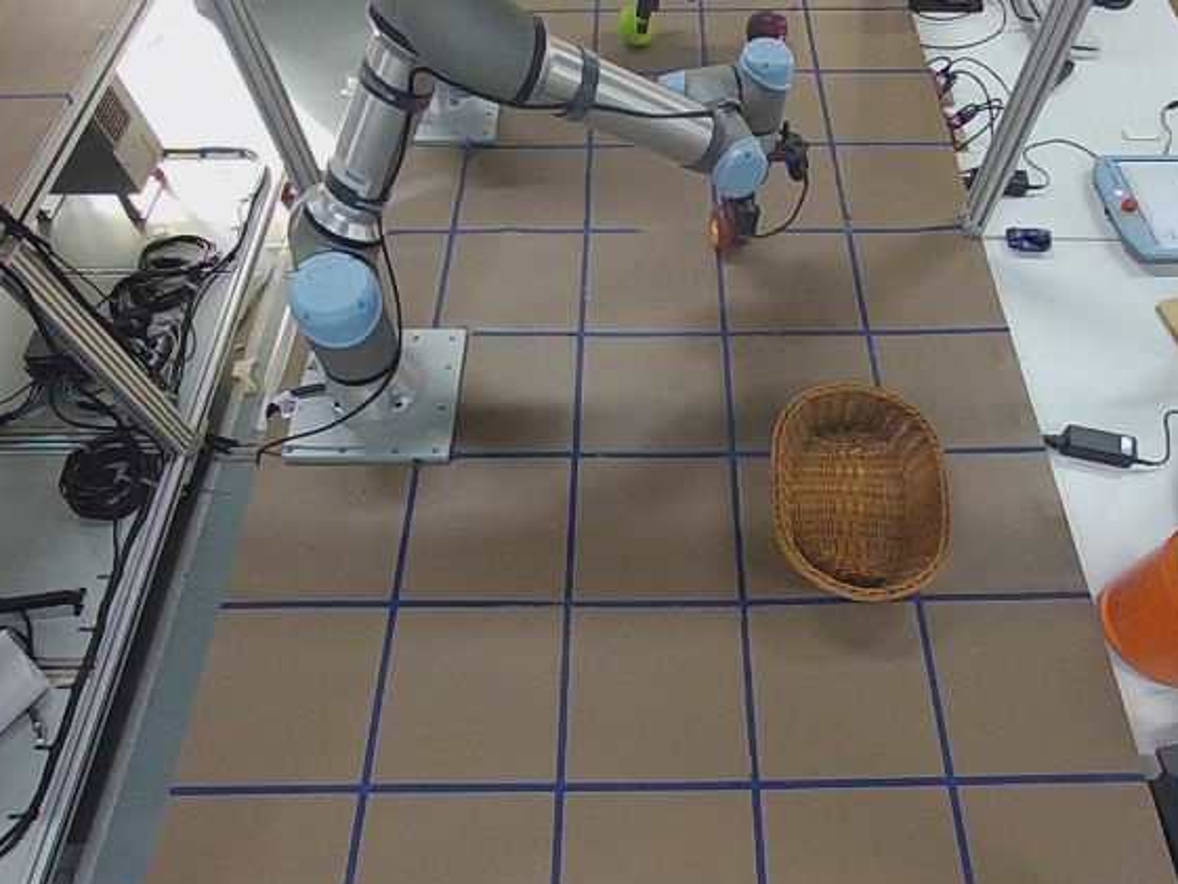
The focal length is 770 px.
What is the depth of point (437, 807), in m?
0.935
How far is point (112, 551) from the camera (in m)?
1.827
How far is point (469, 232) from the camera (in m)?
1.421
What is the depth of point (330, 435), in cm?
118.0
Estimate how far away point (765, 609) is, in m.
1.057
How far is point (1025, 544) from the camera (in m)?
1.096
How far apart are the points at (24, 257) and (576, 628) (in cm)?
131.8
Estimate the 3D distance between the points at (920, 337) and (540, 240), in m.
0.690
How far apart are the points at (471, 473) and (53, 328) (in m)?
1.049
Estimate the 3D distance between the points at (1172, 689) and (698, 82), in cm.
106.5
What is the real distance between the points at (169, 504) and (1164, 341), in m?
2.194
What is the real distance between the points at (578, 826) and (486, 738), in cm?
15.9
